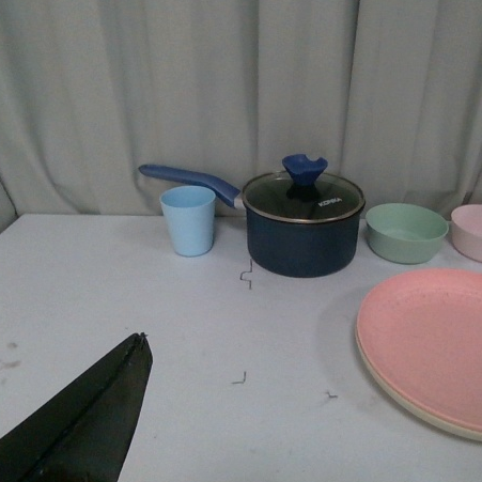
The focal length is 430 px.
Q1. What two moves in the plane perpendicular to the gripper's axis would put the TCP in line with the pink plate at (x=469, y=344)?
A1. Go 20.0 centimetres to the right and 24.9 centimetres down.

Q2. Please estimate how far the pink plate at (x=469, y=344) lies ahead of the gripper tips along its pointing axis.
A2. Still 26.6 centimetres.

